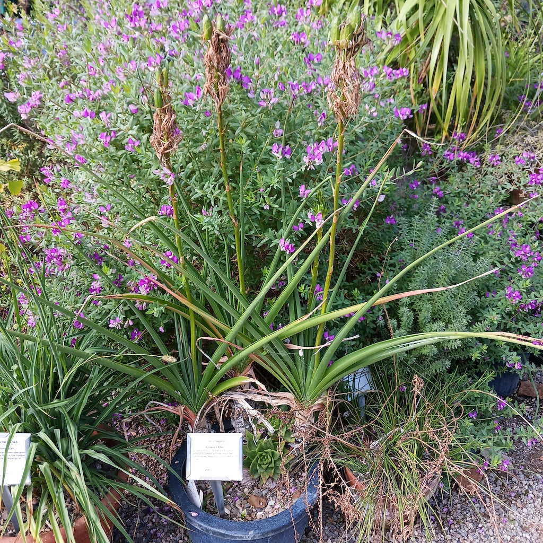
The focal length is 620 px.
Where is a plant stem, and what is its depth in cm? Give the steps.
Location: (332, 236)
Endpoints: (317, 362), (343, 123)
Apparent span = sqrt((343 - 317)**2 + (362 - 123)**2) = 240 px
Actual span ~ 48.1 cm
Depth = focal length * actual span / apparent span = 620 * 48.1 / 240 = 124.3 cm
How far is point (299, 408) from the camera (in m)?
1.489
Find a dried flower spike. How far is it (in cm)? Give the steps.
Location: (218, 62)
Endpoints: (216, 106), (220, 15)
Apparent span = sqrt((220 - 216)**2 + (106 - 15)**2) = 91 px
Actual span ~ 16.0 cm
Depth = focal length * actual span / apparent span = 620 * 16.0 / 91 = 109.0 cm
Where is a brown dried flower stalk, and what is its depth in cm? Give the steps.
Location: (346, 76)
Endpoints: (339, 120), (361, 24)
Apparent span = sqrt((361 - 339)**2 + (120 - 24)**2) = 98 px
Actual span ~ 17.1 cm
Depth = focal length * actual span / apparent span = 620 * 17.1 / 98 = 108.2 cm
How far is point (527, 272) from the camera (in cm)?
180.8
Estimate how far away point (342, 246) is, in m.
1.930
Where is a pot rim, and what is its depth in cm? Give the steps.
Location: (238, 525)
Endpoints: (173, 500), (307, 511)
Apparent span = sqrt((307 - 173)**2 + (511 - 500)**2) = 134 px
Actual span ~ 30.4 cm
Depth = focal length * actual span / apparent span = 620 * 30.4 / 134 = 140.7 cm
